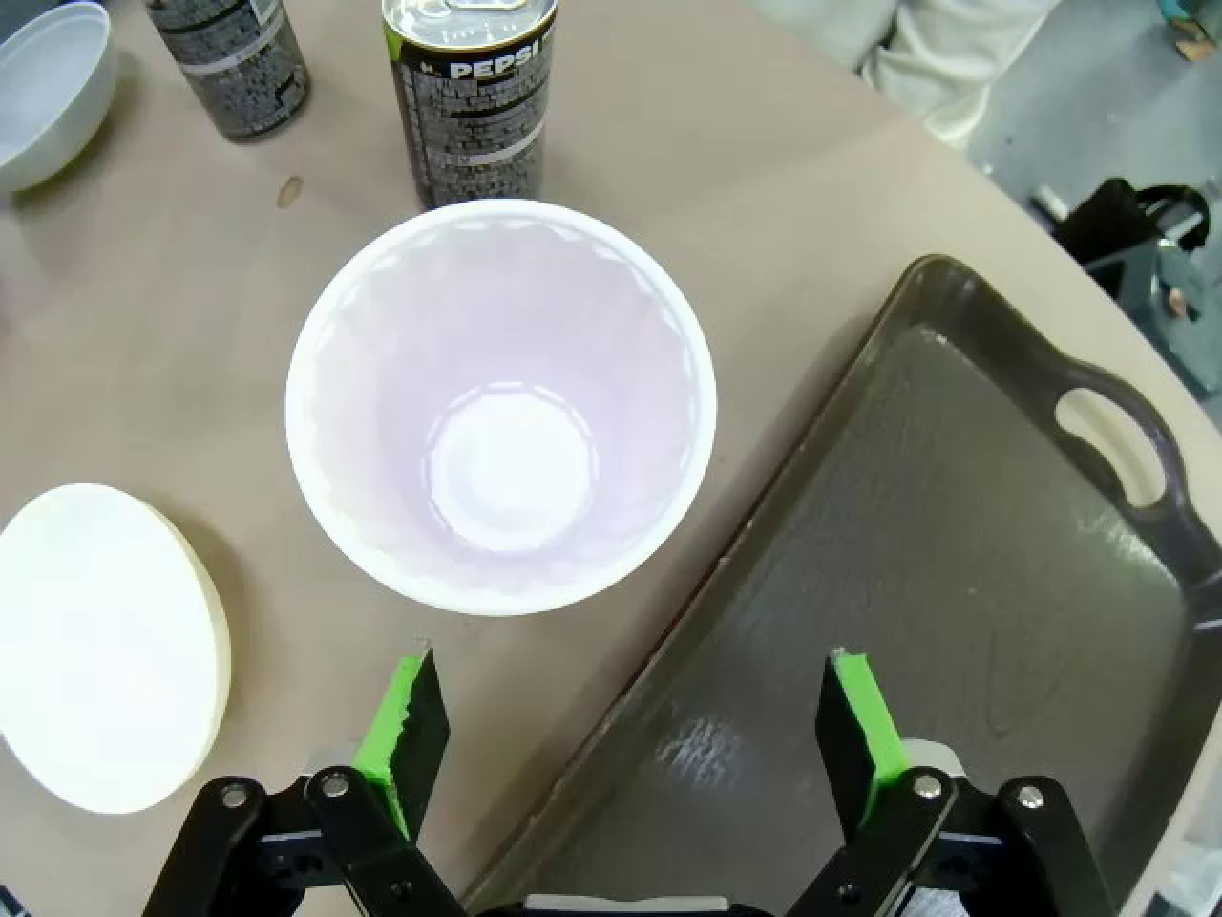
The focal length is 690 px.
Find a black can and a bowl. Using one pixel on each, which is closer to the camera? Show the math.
Black can: at (235, 48), depth ~ 20.0 cm
Bowl: at (503, 396), depth ~ 24.7 cm
Compare the depths: 20.0 < 24.7
Closer to the camera: black can
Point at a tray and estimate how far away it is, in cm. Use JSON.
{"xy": [940, 533], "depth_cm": 26.9}
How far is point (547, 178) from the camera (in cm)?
27.3
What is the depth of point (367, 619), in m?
0.237
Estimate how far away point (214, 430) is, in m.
0.240
